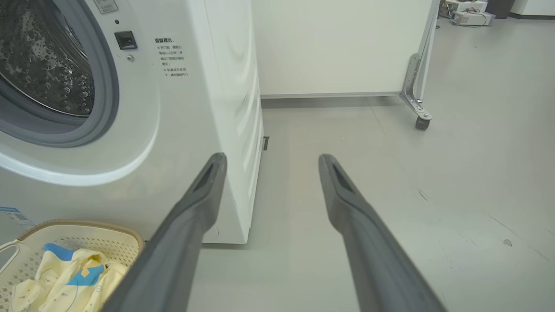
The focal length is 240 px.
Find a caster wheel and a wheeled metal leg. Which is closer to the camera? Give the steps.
Caster wheel: pixel (422, 122), depth ≈ 83.0 cm
Wheeled metal leg: pixel (408, 96), depth ≈ 92.7 cm
Depths: 83.0 < 92.7
Closer to the camera: caster wheel
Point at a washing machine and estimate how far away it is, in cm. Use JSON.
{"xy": [108, 85], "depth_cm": 31.1}
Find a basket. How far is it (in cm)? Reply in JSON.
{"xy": [76, 234], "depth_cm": 46.1}
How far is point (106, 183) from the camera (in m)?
0.41
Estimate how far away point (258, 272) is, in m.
0.49
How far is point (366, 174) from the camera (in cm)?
69.4
